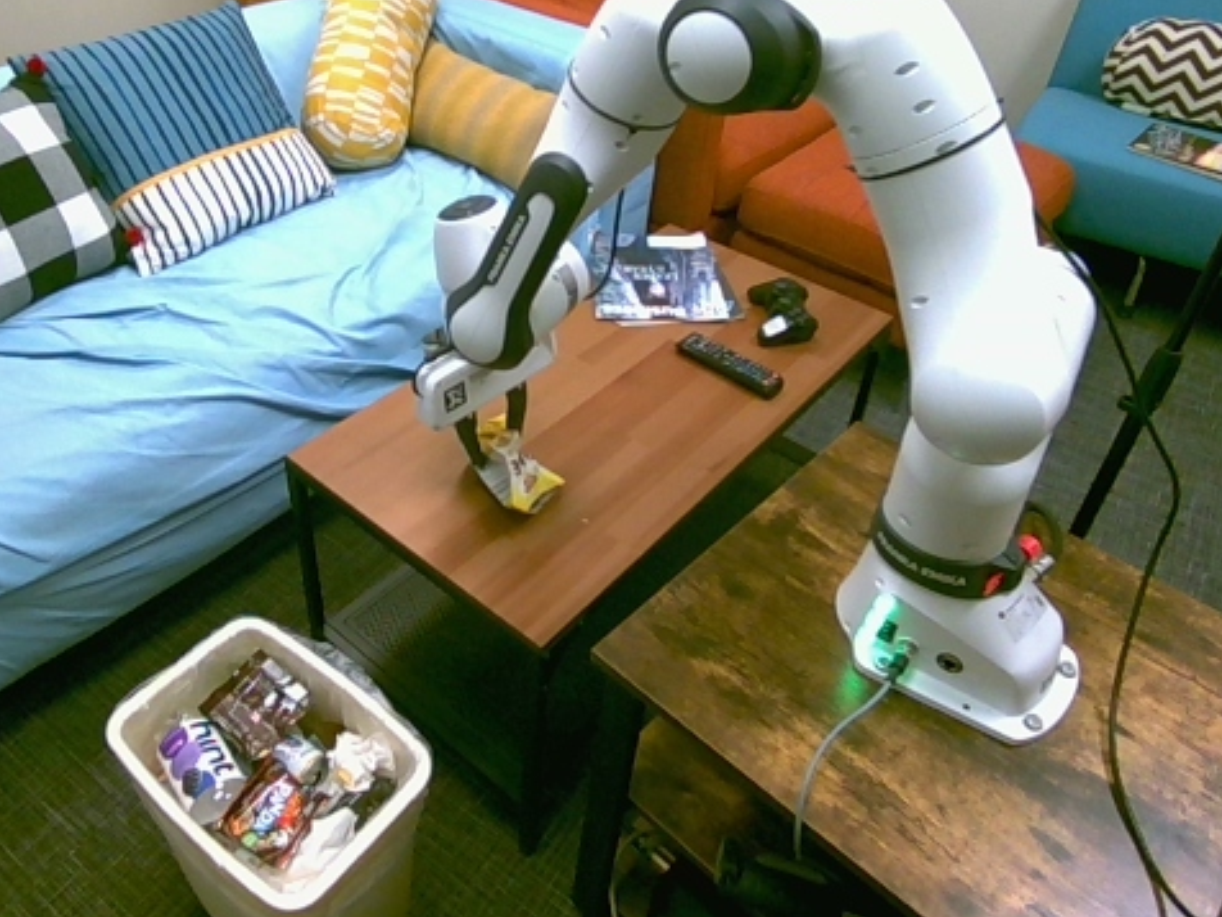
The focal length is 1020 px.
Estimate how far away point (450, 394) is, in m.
1.18
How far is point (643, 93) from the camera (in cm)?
86.8
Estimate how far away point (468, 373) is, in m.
1.18
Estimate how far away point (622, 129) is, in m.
0.90
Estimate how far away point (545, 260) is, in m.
0.95
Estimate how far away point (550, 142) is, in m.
0.93
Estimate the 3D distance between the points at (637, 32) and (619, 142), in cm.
10.1
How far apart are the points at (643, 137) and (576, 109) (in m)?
0.07
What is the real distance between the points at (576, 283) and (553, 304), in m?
0.05
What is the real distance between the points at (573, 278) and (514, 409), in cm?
26.6
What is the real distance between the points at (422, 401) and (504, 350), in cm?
19.5
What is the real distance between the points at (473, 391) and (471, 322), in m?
0.20
